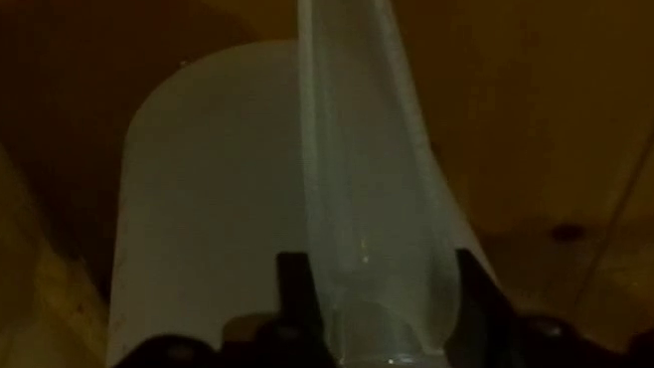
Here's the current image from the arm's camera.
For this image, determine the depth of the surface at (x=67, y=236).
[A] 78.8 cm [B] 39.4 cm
B
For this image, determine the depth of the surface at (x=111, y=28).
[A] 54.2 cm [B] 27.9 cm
B
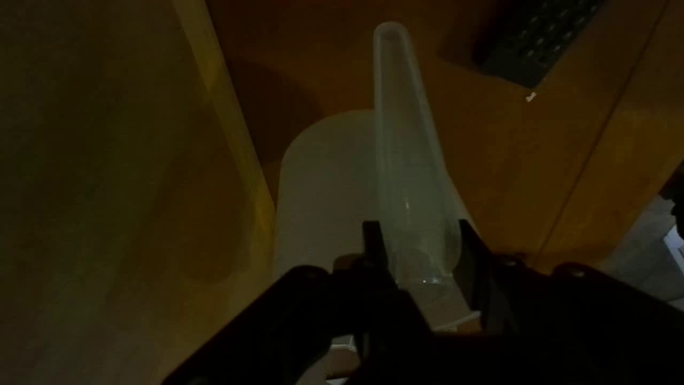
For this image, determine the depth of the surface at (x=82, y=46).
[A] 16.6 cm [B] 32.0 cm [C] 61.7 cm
A
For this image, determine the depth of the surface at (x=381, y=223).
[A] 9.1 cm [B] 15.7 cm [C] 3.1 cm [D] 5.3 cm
B
